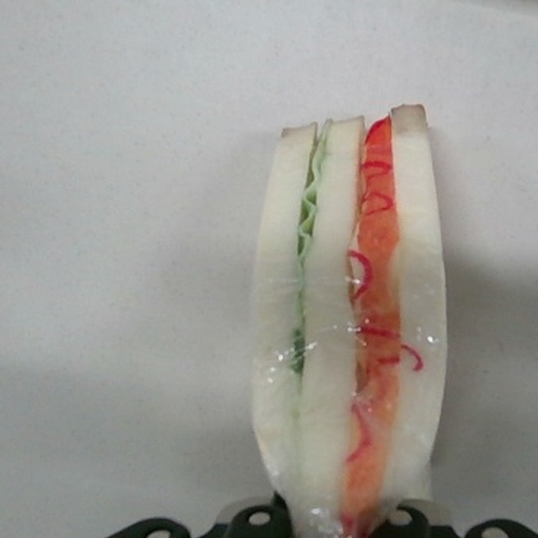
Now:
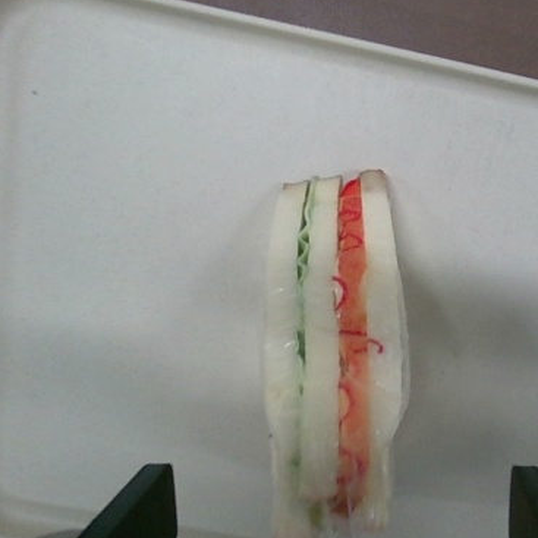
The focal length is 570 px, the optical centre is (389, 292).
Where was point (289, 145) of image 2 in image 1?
[282, 89]
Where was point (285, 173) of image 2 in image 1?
[279, 123]
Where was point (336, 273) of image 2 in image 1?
[355, 246]
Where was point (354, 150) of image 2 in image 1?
[364, 91]
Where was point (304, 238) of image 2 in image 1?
[310, 199]
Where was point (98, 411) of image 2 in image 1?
[61, 434]
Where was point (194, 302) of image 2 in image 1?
[171, 295]
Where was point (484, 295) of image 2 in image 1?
[535, 271]
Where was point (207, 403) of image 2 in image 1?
[194, 420]
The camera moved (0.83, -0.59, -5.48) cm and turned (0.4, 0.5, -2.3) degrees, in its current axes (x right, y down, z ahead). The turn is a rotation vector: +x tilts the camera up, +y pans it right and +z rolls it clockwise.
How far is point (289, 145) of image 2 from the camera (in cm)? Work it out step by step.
Same point in image 1: (282, 89)
Lens distortion: small
Corrected for the turn = (282, 89) rotated by (-0.4, -0.5, 2.3) degrees = (285, 89)
Disparity in y = 89 - 145 = -56 px
Pixels from centre = 89 - 292 = -203 px
Depth = (focal length * move down - pixels from centre * move ahead) / disparity = (570 * (-0.59) - (-203) * (-5.48)) / (-56) = (-336.3 - 1112.44) / (-56) = -1448.74 / (-56) = 25.9 cm
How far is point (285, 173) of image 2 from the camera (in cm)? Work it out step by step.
Same point in image 1: (279, 123)
Lens distortion: small
Corrected for the turn = (279, 123) rotated by (-0.4, -0.5, 2.3) degrees = (281, 123)
Disparity in y = 123 - 173 = -50 px
Pixels from centre = 123 - 292 = -169 px
Depth = (focal length * move down - pixels from centre * move ahead) / disparity = (570 * (-0.59) - (-169) * (-5.48)) / (-50) = (-336.3 - 926.12) / (-50) = -1262.42 / (-50) = 25.2 cm
